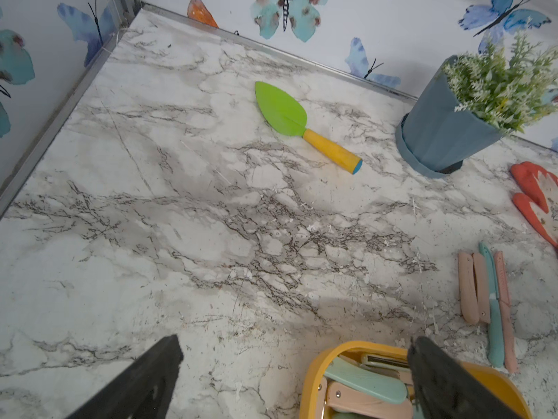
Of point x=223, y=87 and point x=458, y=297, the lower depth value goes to point x=458, y=297.
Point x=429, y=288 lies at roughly 330 mm from the camera.
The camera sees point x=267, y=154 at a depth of 362 mm.
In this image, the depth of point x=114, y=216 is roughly 287 mm.
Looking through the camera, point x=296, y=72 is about 446 mm away.
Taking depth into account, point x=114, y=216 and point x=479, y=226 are 555 mm apart.
